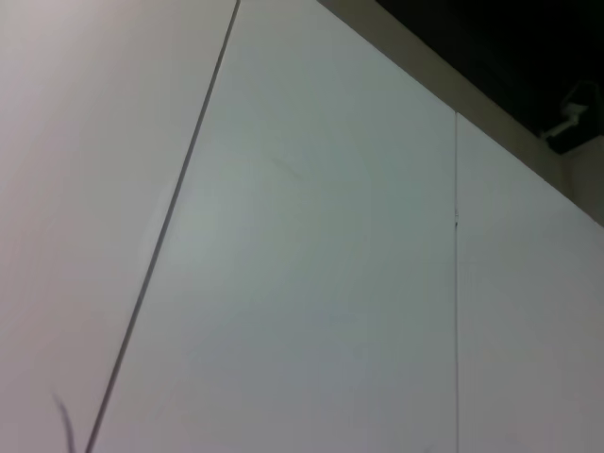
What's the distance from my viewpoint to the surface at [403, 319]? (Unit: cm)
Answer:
64.1 centimetres
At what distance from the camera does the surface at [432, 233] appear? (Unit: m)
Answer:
0.727 metres
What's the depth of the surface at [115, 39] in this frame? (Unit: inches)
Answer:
20.4 inches
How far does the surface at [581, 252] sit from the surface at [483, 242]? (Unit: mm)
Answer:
289 millimetres
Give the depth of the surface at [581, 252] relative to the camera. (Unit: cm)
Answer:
97.8 centimetres
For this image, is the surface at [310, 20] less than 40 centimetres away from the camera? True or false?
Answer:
false
